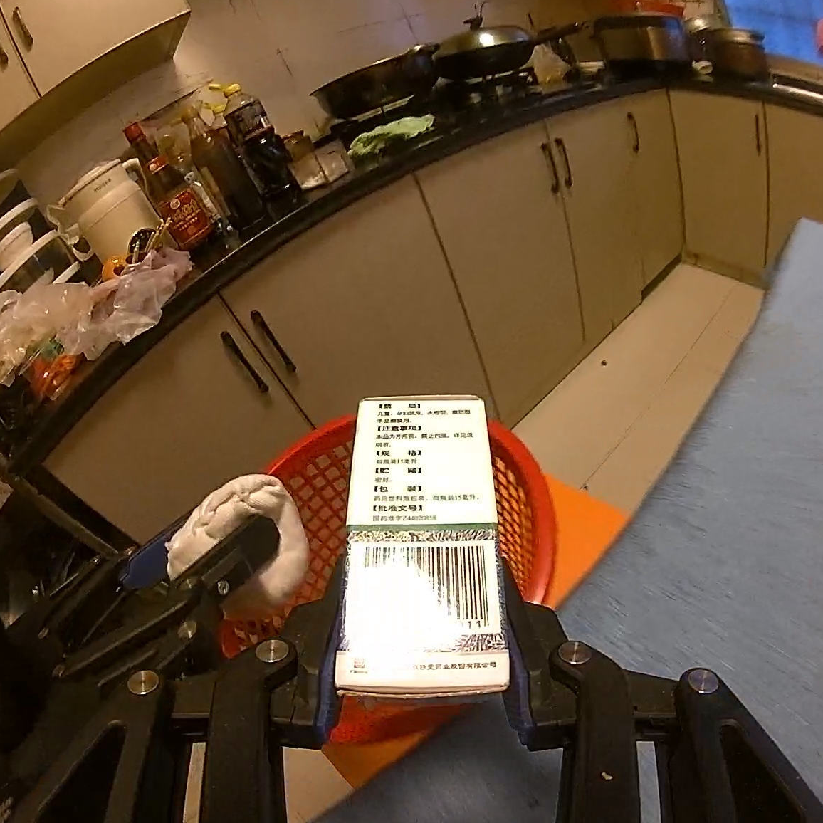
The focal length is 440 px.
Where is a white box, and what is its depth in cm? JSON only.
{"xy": [421, 532], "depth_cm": 9.3}
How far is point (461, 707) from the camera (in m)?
0.156
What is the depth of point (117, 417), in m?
0.542
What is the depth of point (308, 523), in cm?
31.1
